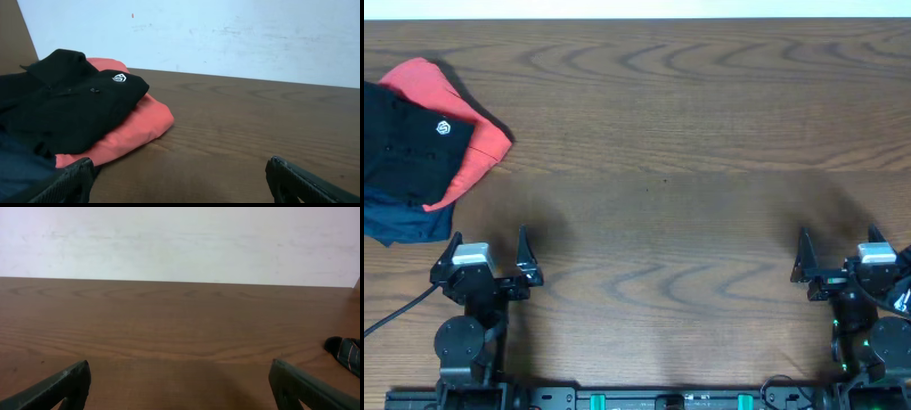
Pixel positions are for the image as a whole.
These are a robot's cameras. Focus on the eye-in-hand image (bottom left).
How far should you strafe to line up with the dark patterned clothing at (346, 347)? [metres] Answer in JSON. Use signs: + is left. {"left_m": -0.289}
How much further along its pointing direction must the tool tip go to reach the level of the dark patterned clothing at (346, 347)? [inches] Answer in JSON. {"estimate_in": 7.3}
